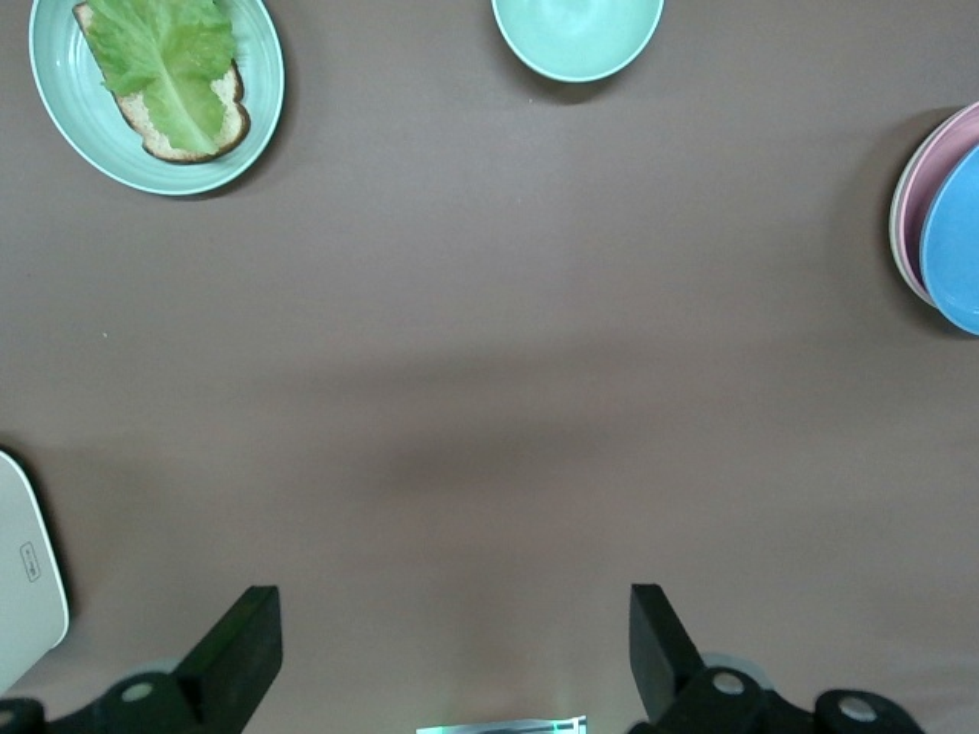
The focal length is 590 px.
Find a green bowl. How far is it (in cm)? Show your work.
Pixel: (569, 38)
Opposite edges: (507, 41), (647, 41)
Size in the image = 647 - 507 = 140 px
True size ≈ 11.1 cm
Distance from the camera = focal length * true size / size in the image = 590 * 11.1 / 140 = 46.8 cm
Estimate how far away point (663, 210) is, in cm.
54.2
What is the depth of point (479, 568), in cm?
62.3
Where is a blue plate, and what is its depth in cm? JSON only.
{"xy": [83, 110], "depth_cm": 49.6}
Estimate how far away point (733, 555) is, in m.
0.630
